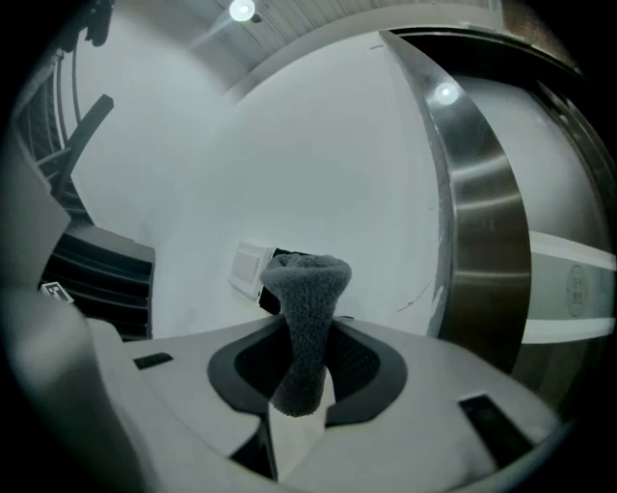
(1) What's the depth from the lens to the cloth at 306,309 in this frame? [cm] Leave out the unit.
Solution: 7.8
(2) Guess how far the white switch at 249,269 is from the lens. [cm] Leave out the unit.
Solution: 20.9
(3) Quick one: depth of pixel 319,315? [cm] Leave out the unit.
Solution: 7.9
